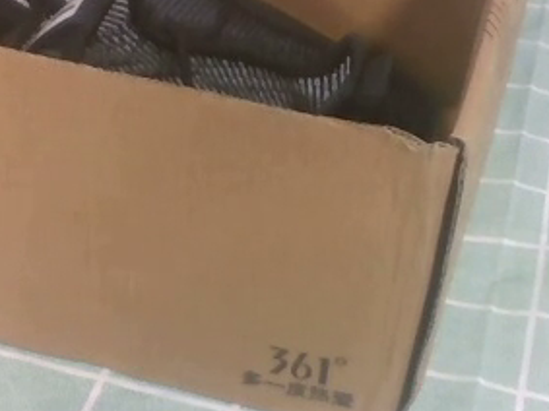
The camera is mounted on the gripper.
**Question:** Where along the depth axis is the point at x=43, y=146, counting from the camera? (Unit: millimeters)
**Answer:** About 349 millimeters from the camera.

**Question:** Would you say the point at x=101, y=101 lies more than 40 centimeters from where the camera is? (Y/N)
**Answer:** N

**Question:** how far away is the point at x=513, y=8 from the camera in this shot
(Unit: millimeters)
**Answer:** I'd estimate 391 millimeters.

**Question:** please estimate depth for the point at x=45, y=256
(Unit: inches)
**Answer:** It's about 14.9 inches away.

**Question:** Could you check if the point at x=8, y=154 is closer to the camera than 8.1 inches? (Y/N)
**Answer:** N

